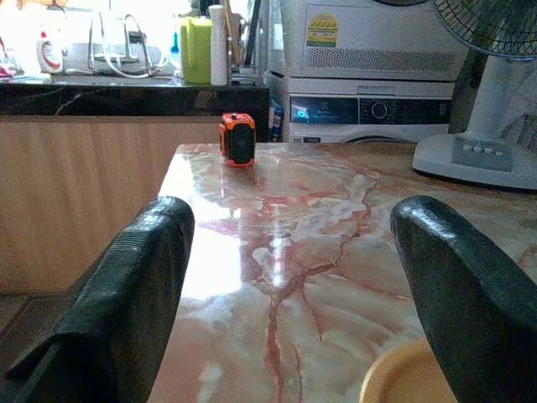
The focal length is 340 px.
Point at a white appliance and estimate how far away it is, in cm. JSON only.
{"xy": [353, 63], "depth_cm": 93.8}
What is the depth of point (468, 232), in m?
0.078
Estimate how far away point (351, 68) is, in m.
0.946
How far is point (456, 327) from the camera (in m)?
0.072
